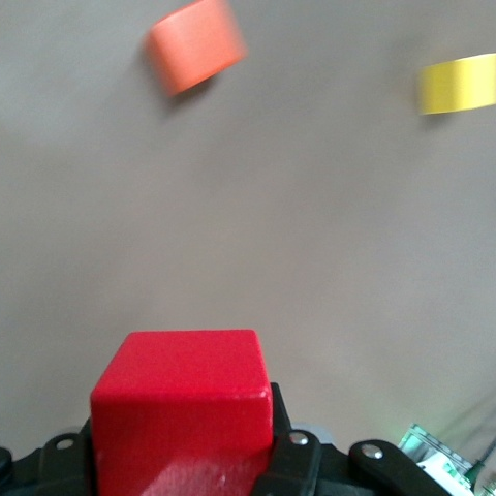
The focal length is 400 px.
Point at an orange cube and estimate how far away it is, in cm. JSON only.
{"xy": [195, 45], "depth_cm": 30.0}
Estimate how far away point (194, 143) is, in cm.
36.1
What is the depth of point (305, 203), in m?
0.419
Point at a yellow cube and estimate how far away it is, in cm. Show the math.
Location: (463, 83)
Edges: (458, 59), (467, 109)
Apparent size = √((467 − 458)² + (109 − 59)²) = 51 px
Physical size ≈ 5.0 cm
Distance = focal length × physical size / apparent size = 400 × 5.0 / 51 = 39.2 cm
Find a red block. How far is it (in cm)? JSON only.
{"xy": [182, 408], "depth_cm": 10.8}
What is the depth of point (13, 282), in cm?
33.0
